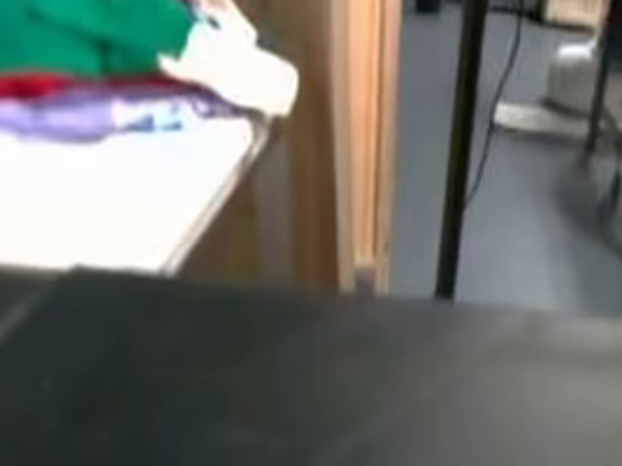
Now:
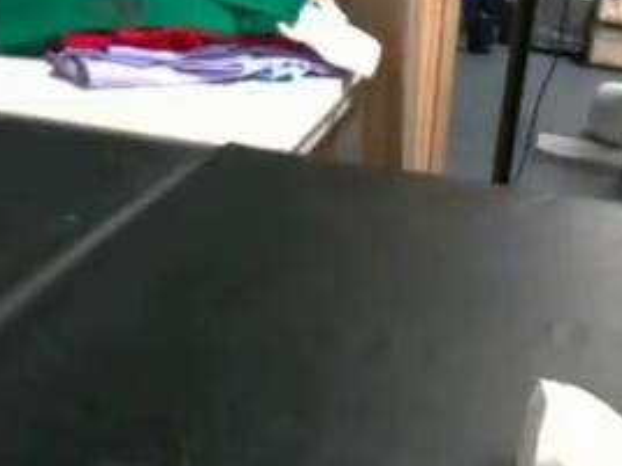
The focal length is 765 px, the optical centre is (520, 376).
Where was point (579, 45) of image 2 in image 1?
[534, 1]
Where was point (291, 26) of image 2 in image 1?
[178, 59]
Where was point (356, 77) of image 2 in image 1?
[268, 117]
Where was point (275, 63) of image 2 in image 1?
[157, 110]
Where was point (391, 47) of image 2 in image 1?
[313, 64]
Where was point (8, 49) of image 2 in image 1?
out of view
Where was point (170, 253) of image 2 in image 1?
out of view
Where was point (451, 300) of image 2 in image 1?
out of view
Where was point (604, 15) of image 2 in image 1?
out of view
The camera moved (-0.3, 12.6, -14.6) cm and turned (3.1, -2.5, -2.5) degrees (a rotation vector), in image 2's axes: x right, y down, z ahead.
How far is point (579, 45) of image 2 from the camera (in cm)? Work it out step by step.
Same point in image 1: (534, 1)
Lens distortion: small
With the camera's turn undone = (534, 1) rotated by (-3.1, 2.5, 2.5) degrees = (582, 52)
Parallax in y = 52 - 45 = 7 px, too small to triangulate
Estimated depth ~ 570.7 cm
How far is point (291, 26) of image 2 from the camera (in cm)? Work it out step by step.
Same point in image 1: (178, 59)
Lens distortion: small
With the camera's turn undone = (178, 59) rotated by (-3.1, 2.5, 2.5) degrees = (237, 98)
Parallax in y = 98 - 26 = 72 px
Pixels from centre = 98 - 376 = -278 px
Depth = (focal length * move down - pixels from centre * move ahead) / parallax = (765 * 12.6 - (-278) * (-14.6)) / 72 = (9639 - 4058.8) / 72 = 5580.2 / 72 = 77.5 cm
